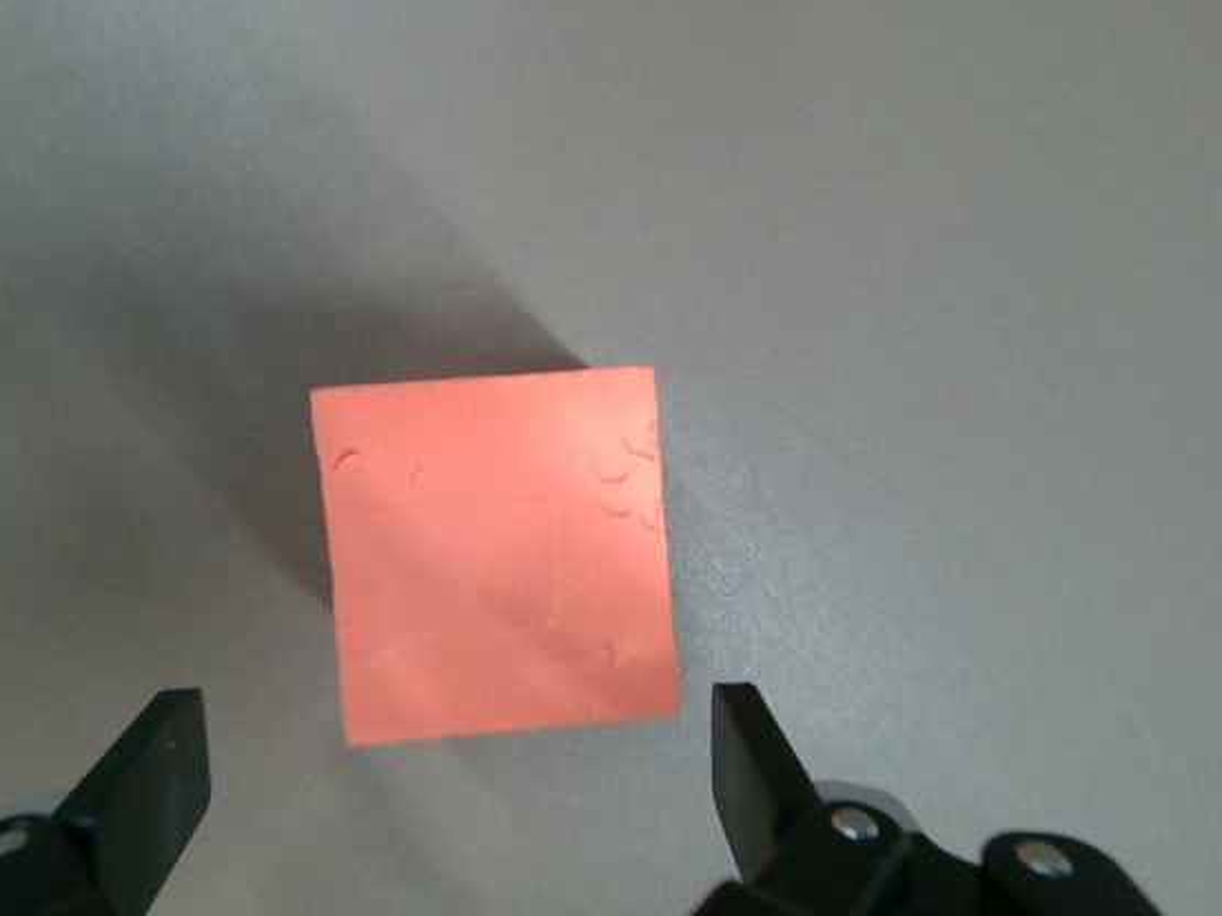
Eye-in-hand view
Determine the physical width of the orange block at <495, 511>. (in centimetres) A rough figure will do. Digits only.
6
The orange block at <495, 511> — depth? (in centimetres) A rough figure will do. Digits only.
15
